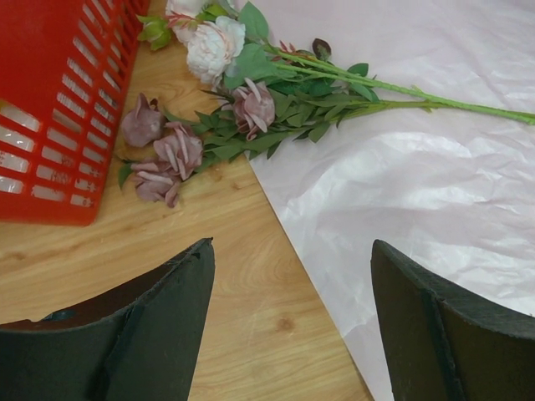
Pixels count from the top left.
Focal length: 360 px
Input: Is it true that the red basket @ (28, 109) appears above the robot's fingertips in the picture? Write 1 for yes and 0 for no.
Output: 1
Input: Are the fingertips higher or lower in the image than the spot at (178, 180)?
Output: lower
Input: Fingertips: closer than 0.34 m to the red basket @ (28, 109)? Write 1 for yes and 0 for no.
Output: 1
